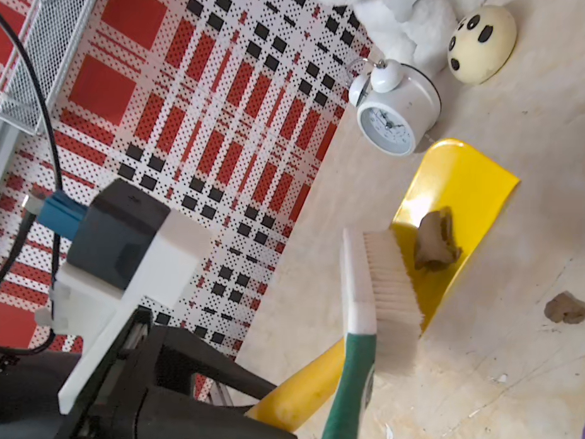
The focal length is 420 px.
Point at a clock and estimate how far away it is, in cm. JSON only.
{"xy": [393, 96], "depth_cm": 42.6}
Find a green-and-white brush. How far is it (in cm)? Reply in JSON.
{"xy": [381, 309], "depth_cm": 15.7}
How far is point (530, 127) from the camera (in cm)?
36.0
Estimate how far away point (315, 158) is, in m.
0.776
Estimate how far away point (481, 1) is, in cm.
48.1
